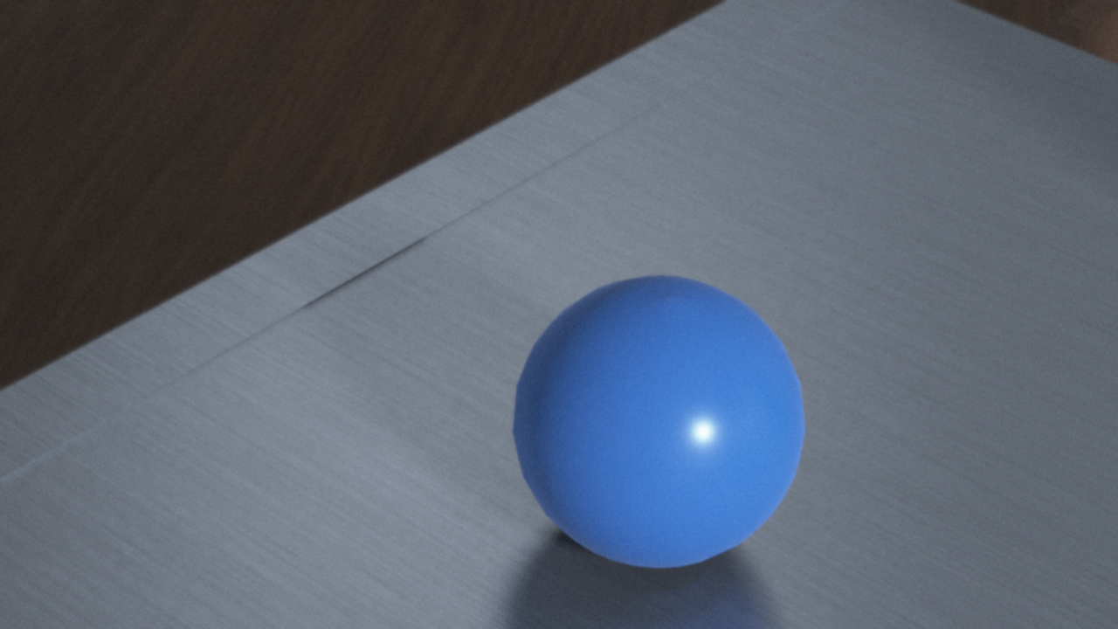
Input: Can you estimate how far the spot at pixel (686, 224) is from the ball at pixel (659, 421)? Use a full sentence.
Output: The estimated distance from the spot at pixel (686, 224) to the ball at pixel (659, 421) is 0.112 m.
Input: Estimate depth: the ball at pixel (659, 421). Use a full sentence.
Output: The ball at pixel (659, 421) sits 0.315 m from the camera.
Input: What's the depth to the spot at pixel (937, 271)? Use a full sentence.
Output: The depth of the spot at pixel (937, 271) is 0.416 m.
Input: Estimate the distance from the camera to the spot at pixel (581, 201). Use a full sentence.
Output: Along the camera's viewing axis, the spot at pixel (581, 201) is 0.426 m out.
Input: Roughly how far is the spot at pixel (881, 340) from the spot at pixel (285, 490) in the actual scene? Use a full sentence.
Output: The distance separating the spot at pixel (881, 340) and the spot at pixel (285, 490) is roughly 0.111 m.
